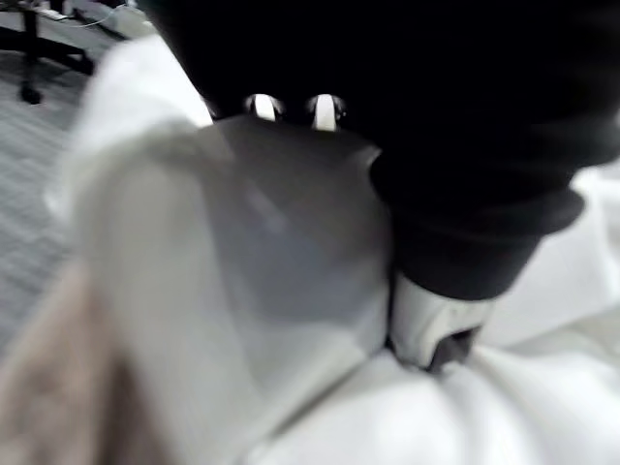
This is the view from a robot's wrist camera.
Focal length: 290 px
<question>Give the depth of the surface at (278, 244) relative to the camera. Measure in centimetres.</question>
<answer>8 centimetres.</answer>
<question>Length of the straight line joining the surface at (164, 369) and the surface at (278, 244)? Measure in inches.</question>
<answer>2 inches.</answer>
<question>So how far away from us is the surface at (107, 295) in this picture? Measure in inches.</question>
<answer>3 inches.</answer>
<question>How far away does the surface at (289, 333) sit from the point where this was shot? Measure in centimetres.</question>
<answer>8 centimetres.</answer>
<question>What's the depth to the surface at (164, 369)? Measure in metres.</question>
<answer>0.08 metres.</answer>
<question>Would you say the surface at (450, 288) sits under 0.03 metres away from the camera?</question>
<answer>No.</answer>
